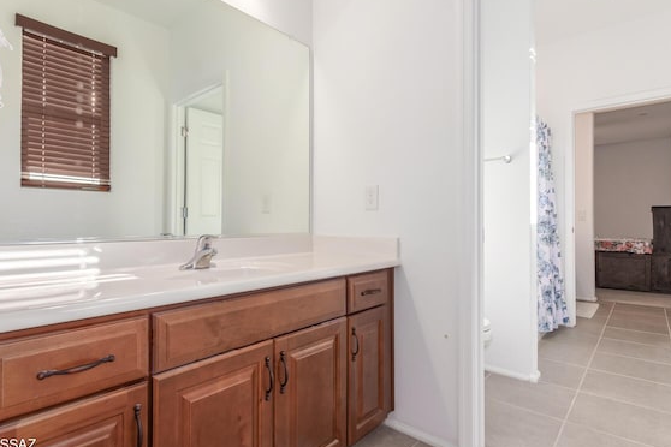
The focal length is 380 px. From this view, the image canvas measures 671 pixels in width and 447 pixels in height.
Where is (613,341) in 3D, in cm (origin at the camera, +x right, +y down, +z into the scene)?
(214, 91, 310)

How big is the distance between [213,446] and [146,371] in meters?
0.32

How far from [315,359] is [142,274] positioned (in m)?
0.67

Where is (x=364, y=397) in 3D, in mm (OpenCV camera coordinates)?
(119, 720, 1625)

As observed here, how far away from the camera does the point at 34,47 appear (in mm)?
1173

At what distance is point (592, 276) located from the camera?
4.51m

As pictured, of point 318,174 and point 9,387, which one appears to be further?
point 318,174

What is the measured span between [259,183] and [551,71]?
3.57m

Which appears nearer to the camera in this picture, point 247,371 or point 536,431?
point 247,371

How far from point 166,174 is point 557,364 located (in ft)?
8.77

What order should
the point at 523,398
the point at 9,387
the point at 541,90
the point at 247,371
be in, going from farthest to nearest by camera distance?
the point at 541,90
the point at 523,398
the point at 247,371
the point at 9,387

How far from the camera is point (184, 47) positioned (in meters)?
1.56

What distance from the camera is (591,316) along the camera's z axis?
3885 millimetres

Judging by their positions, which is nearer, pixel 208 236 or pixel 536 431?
pixel 208 236

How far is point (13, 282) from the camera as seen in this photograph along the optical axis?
3.45 feet

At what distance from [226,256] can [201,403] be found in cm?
76

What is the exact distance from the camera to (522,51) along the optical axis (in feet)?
7.94

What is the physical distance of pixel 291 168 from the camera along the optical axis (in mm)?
2066

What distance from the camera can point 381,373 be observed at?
5.63ft

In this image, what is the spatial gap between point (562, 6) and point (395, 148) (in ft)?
9.22

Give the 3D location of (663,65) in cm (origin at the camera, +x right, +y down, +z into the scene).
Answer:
(285, -139, 344)

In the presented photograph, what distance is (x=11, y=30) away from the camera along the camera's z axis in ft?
3.68

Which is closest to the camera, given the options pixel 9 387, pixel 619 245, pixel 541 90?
pixel 9 387
